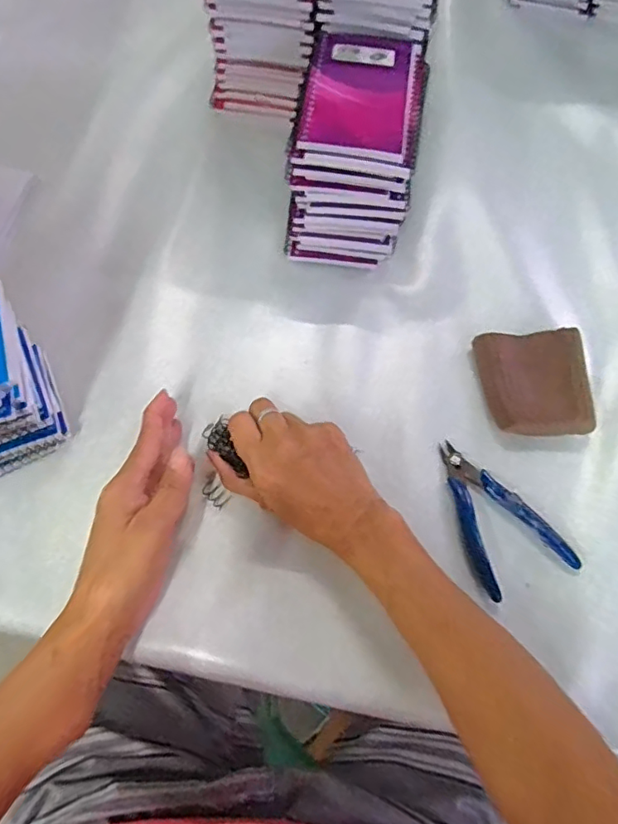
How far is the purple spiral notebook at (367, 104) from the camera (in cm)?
44.4
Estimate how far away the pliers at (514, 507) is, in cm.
40.5
